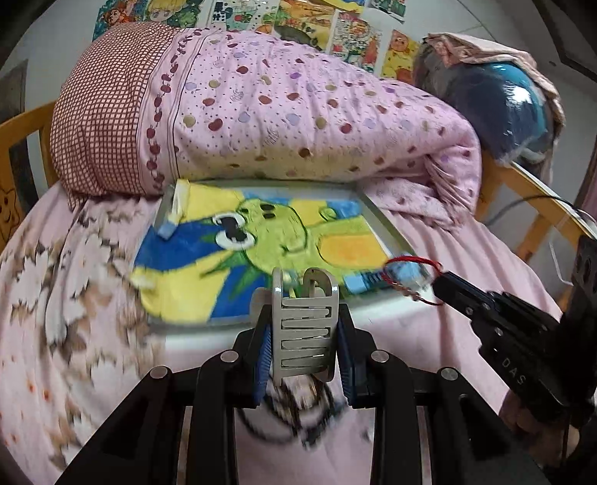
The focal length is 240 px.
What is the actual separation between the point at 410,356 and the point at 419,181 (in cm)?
39.1

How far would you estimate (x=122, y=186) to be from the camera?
311mm

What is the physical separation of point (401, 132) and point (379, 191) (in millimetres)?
157

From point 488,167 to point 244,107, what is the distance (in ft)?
1.951

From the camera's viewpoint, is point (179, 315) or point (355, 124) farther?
point (355, 124)

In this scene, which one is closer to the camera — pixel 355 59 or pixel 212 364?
pixel 212 364

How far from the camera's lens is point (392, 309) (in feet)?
0.912

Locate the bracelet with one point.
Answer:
(413, 277)

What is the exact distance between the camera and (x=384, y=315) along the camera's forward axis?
0.269m

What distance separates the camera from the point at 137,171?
29.4 cm

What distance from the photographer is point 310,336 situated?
98 millimetres

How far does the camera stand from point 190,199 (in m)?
0.338

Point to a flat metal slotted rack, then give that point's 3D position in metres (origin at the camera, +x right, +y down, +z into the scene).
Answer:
[304, 330], at (0.002, 0.038, 0.097)

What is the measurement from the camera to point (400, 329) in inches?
9.75

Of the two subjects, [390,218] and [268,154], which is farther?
[390,218]

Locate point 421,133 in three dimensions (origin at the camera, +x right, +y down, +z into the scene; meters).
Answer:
(0.210, -0.189, 0.338)

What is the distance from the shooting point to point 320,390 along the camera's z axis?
18.3 centimetres

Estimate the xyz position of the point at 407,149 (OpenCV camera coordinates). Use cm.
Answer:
(18.7, -16.3, 35.5)

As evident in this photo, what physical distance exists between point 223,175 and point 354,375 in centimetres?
35.2
